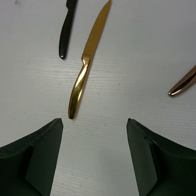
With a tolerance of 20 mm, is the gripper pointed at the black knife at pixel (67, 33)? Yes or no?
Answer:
no
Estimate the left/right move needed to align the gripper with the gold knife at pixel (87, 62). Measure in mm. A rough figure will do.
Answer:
left 12 mm
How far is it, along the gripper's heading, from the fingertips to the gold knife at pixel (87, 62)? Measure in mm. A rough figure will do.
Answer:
roughly 144 mm
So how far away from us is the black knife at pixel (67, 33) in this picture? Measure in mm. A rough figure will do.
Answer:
roughly 289 mm
